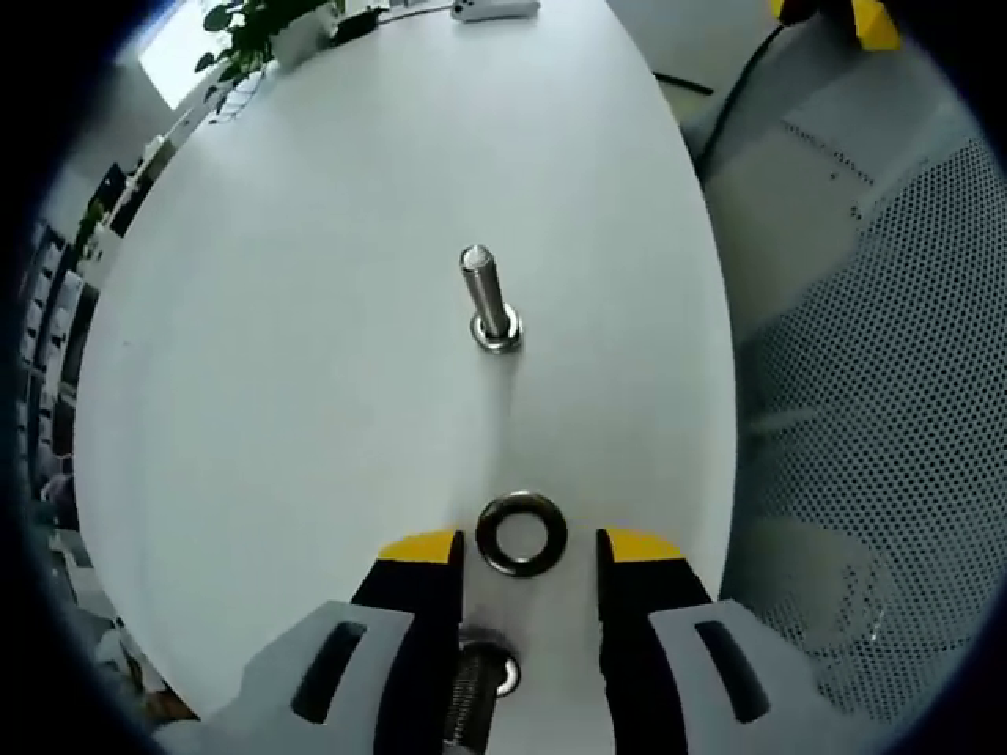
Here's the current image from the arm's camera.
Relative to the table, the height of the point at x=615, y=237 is 0 cm.
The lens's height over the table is 14 cm.
